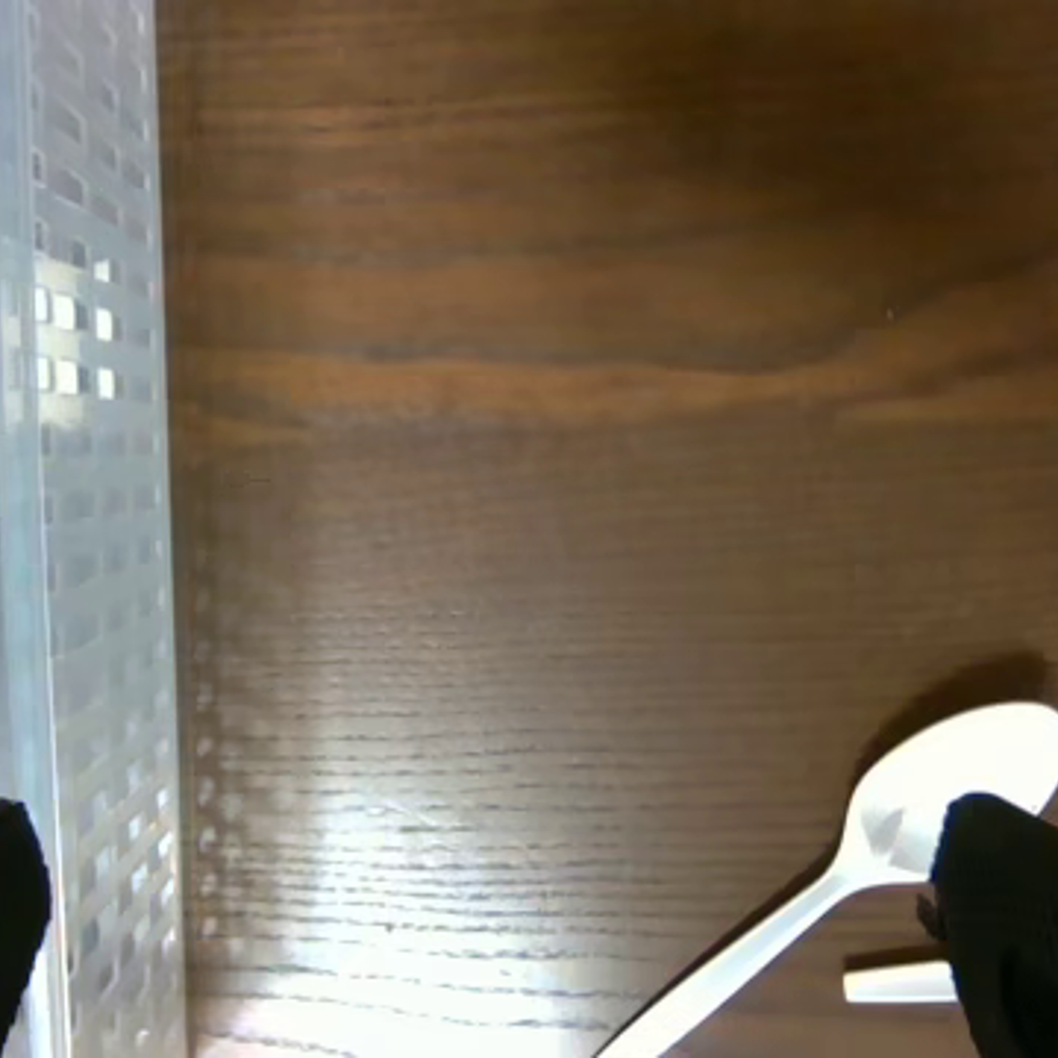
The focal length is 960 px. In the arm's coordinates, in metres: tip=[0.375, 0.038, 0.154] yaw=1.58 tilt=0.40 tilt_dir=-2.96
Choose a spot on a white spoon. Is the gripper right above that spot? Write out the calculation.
White spoon: at (997, 750)
Spot straight below the gripper: (515, 629)
Offset right in the image: about 0.123 m
Offset up in the image: about -0.026 m
Image right, in the arm's axes = (cos(yaw), sin(yaw)) = (cos(1.58), sin(1.58)) = (-0.009, 1.000)
Image up, in the arm's axes = (-sin(yaw), cos(yaw)) = (-1.000, -0.009)
Move = offset right * image right + offset up * image up = 0.123 * (-0.009, 1.000) + (-0.026) * (-1.000, -0.009) = (0.025, 0.123) m
Goal = tip + move = (0.375, 0.038) + (0.025, 0.123) = (0.400, 0.161) m
Distance to move = sqrt(0.025^2 + 0.123^2) = 0.126 m
Lined up (within 0.02 m)? 0.126 >= 0.02, so no
